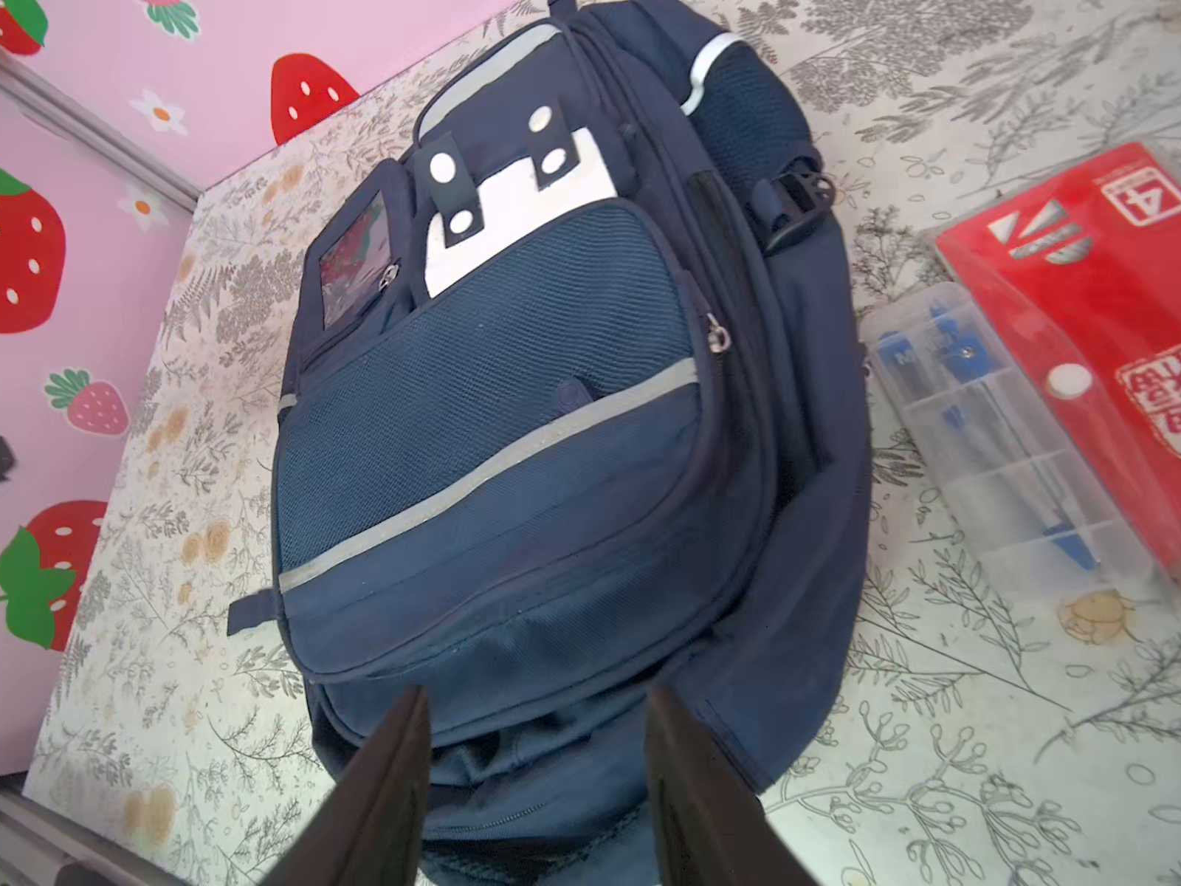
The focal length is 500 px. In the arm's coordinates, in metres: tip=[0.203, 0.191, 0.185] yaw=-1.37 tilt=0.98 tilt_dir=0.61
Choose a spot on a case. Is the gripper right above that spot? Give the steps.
Case: pixel (972, 429)
Where the gripper would land: (720, 678)
Gap right in the image ≈ 0.118 m
Gap up in the image ≈ 0.092 m
Image right, in the arm's axes = (cos(yaw), sin(yaw)) = (cos(-1.37), sin(-1.37)) = (0.199, -0.980)
Image up, in the arm's axes = (-sin(yaw), cos(yaw)) = (0.980, 0.199)
Move = gap right × image right + gap up × image up = 0.118 × (0.199, -0.980) + 0.092 × (0.980, 0.199) = (0.114, -0.097) m
New position = tip + move = (0.203, 0.191) + (0.114, -0.097) = (0.317, 0.094) m
Length of the move = √(0.114² + (-0.097)²) = 0.150 m
Lined up (within 0.02 m)? 0.150 ≥ 0.02, so no
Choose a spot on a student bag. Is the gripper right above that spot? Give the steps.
Student bag: pixel (528, 475)
Where the gripper would land: (720, 678)
Gap right in the image ≈ -0.043 m
Gap up in the image ≈ 0.072 m
Image right, in the arm's axes = (cos(yaw), sin(yaw)) = (cos(-1.37), sin(-1.37)) = (0.199, -0.980)
Image up, in the arm's axes = (-sin(yaw), cos(yaw)) = (0.980, 0.199)
Move = gap right × image right + gap up × image up = -0.043 × (0.199, -0.980) + 0.072 × (0.980, 0.199) = (0.062, 0.056) m
New position = tip + move = (0.203, 0.191) + (0.062, 0.056) = (0.265, 0.247) m
Length of the move = √(0.062² + 0.056²) = 0.084 m
Lined up (within 0.02 m)? 0.084 ≥ 0.02, so no
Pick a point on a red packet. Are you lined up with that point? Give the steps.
Red packet: pixel (1101, 307)
Where the gripper would land: (720, 678)
Gap right in the image ≈ 0.171 m
Gap up in the image ≈ 0.132 m
Image right, in the arm's axes = (cos(yaw), sin(yaw)) = (cos(-1.37), sin(-1.37)) = (0.199, -0.980)
Image up, in the arm's axes = (-sin(yaw), cos(yaw)) = (0.980, 0.199)
Move = gap right × image right + gap up × image up = 0.171 × (0.199, -0.980) + 0.132 × (0.980, 0.199) = (0.163, -0.141) m
New position = tip + move = (0.203, 0.191) + (0.163, -0.141) = (0.366, 0.050) m
Length of the move = √(0.163² + (-0.141)²) = 0.216 m
Lined up (within 0.02 m)? 0.216 ≥ 0.02, so no
